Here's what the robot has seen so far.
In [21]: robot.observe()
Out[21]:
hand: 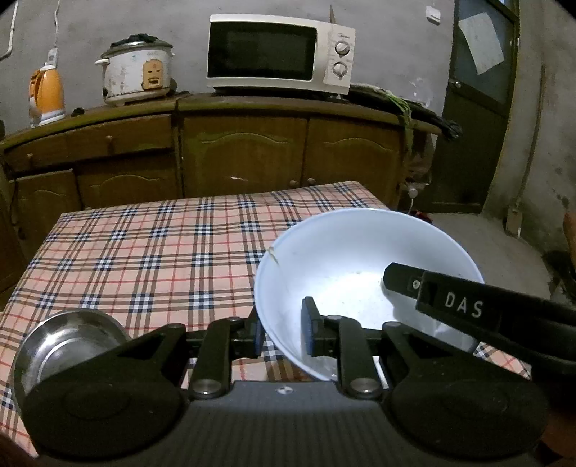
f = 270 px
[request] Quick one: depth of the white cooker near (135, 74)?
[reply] 65.2 cm.
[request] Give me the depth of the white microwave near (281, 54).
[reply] 66.7 cm.
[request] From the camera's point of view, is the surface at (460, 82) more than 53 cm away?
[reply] Yes.
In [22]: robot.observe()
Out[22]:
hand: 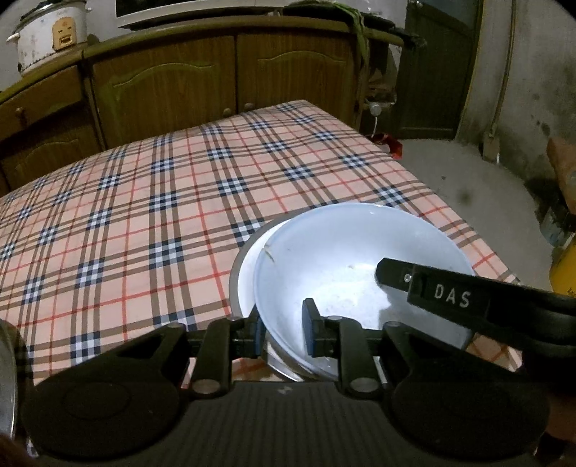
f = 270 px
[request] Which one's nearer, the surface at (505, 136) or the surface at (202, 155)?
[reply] The surface at (202, 155).
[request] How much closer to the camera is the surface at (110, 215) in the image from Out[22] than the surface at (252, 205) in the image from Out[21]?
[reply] 33.6 cm.
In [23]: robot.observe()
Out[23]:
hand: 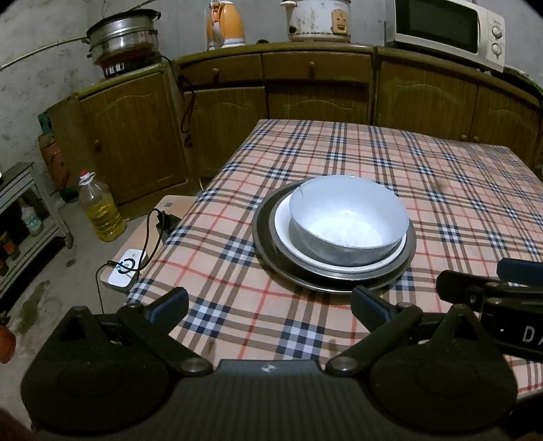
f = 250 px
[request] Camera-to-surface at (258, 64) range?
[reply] 74.8 cm.
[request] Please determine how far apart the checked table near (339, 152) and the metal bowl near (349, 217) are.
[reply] 27.0 cm.
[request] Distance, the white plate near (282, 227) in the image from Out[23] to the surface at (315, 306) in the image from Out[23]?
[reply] 9.2 cm.
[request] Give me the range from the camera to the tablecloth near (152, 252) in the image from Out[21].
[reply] 47.5 cm.
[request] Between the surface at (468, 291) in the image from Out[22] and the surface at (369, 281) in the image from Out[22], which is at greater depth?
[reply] The surface at (369, 281) in the image from Out[22].
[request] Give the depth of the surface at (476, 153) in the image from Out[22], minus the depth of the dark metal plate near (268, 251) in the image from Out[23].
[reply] 143.1 cm.
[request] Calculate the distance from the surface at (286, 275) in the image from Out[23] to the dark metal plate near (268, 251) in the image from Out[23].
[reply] 4.1 cm.
